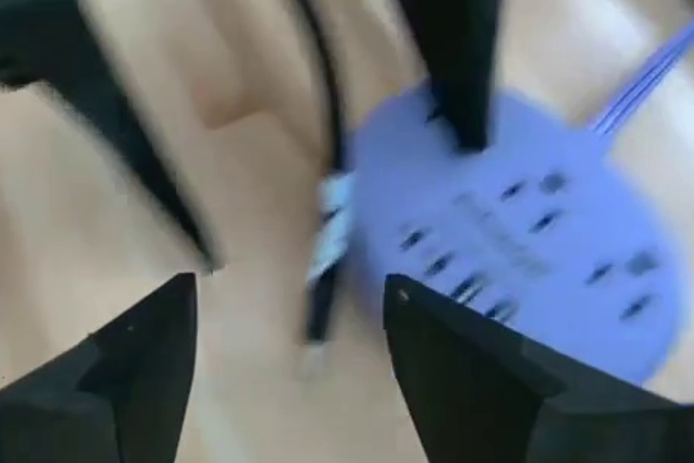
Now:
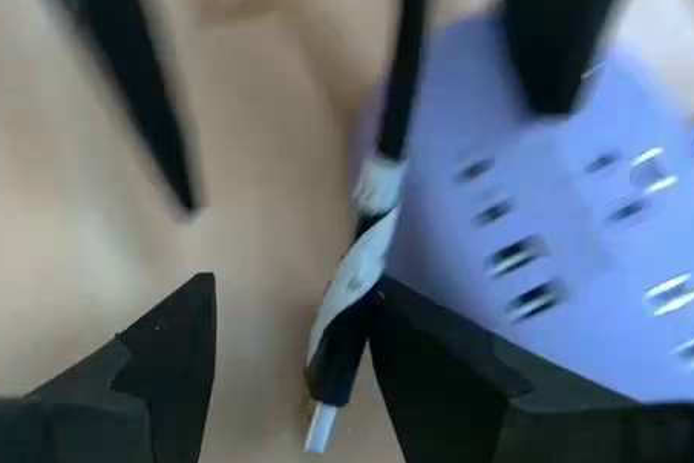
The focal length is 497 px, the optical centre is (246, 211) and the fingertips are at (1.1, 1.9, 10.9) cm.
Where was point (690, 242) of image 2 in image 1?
[602, 230]
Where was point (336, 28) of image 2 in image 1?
[309, 117]
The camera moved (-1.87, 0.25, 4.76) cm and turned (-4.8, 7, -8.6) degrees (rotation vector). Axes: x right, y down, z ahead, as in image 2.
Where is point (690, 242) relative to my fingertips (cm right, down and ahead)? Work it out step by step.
Same point in image 1: (602, 230)
Lens distortion: small
Without the rotation = (602, 230) rotated by (4.8, -7, 8.6) degrees = (513, 233)
Parallax in x = 513 - 690 = -177 px
Pixels from centre = 513 - 246 = 267 px
Depth = (focal length * move right - pixels from centre * move ahead) / parallax = (497 * (-1.87) - 267 * 4.76) / (-177) = (-929.39 - 1270.92) / (-177) = -2200.31 / (-177) = 12.4 cm
Right of the camera = (x - centre x) * depth / focal length = (690 - 246) * 12.4 / 497 = 11.1 cm
Down from the camera = (y - centre y) * depth / focal length = (242 - 211) * 12.4 / 497 = 0.8 cm
From the fingertips = (right, down, depth) - fingertips = (11.1, 0.8, 12.4) - (1.1, 1.9, 10.9) = (10.0, -1.1, 1.5) cm
Between the fingers? no
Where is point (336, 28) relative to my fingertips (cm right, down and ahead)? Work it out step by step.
Same point in image 1: (309, 117)
Lens distortion: small
Without the rotation = (309, 117) rotated by (4.8, -7, 8.6) degrees = (265, 80)
Parallax in x = 265 - 336 = -71 px
Pixels from centre = 265 - 246 = 19 px
Depth = (focal length * move right - pixels from centre * move ahead) / parallax = (497 * (-1.87) - 19 * 4.76) / (-71) = (-929.39 - 90.44) / (-71) = -1019.83 / (-71) = 14.4 cm
Right of the camera = (x - centre x) * depth / focal length = (336 - 246) * 14.4 / 497 = 2.6 cm
Down from the camera = (y - centre y) * depth / focal length = (28 - 211) * 14.4 / 497 = -5.3 cm
From the fingertips = (right, down, depth) - fingertips = (2.6, -5.3, 14.4) - (1.1, 1.9, 10.9) = (1.5, -7.2, 3.5) cm
Between the fingers? no
